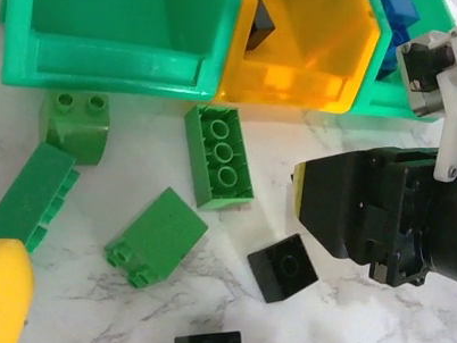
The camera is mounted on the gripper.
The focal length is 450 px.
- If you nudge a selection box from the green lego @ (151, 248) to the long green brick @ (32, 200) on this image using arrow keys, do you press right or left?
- left
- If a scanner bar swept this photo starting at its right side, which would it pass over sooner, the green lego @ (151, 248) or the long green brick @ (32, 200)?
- the green lego
